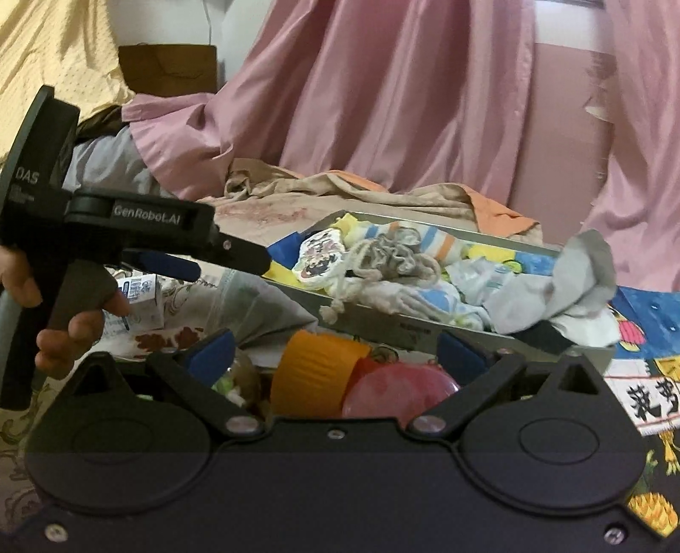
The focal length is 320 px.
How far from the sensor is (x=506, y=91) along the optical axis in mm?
462

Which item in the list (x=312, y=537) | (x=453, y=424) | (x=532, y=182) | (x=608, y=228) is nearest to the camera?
(x=312, y=537)

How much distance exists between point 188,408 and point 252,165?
620mm

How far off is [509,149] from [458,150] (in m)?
0.100

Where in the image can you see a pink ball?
(400, 391)

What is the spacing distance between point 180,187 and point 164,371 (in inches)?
21.90

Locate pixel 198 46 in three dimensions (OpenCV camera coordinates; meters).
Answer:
(-0.657, -1.089, 1.055)

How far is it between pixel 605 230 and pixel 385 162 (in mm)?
416

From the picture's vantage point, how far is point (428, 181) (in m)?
0.604

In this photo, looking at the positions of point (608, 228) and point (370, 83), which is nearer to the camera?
point (608, 228)

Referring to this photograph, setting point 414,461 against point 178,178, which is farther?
point 178,178

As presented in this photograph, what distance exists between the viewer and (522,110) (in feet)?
1.510

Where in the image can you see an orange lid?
(315, 372)

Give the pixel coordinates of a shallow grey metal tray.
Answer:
(425, 330)

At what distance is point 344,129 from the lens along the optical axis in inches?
22.90

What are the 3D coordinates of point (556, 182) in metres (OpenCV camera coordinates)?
(0.435, -0.209, 0.525)

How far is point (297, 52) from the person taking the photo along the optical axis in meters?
0.496

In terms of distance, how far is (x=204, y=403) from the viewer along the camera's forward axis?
6.6 cm

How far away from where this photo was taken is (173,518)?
0.035 metres

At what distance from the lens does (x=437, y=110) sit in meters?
0.549
